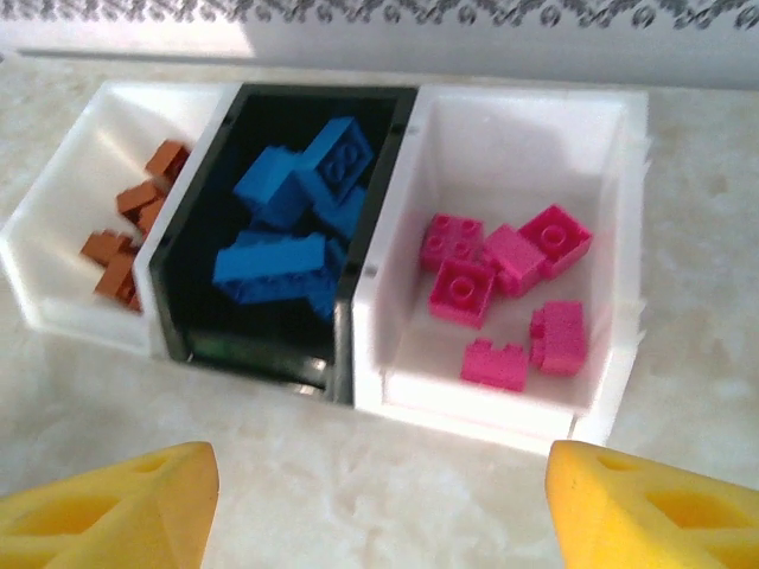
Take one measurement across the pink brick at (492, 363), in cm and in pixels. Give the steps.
True span ≈ 3.1 cm
Opposite edges: (464, 358), (527, 371)
Span in the image = √((527 - 464)² + (371 - 358)²) = 64 px
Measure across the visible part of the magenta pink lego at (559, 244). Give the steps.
True span ≈ 3.4 cm
Opposite edges: (538, 216), (573, 262)
Span in the image = √((573 - 538)² + (262 - 216)²) = 58 px
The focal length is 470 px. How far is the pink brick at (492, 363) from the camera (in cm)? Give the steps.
Distance = focal length · true span / span in the image = 470 · 3.1 / 64 = 22.8 cm
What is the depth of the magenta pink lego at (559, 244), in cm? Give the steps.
Distance = focal length · true span / span in the image = 470 · 3.4 / 58 = 27.6 cm
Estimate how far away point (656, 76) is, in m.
0.34
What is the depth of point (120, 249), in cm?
32.8
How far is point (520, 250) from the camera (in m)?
0.26
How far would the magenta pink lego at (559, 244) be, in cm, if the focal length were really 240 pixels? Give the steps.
Distance = focal length · true span / span in the image = 240 · 3.4 / 58 = 14.1 cm
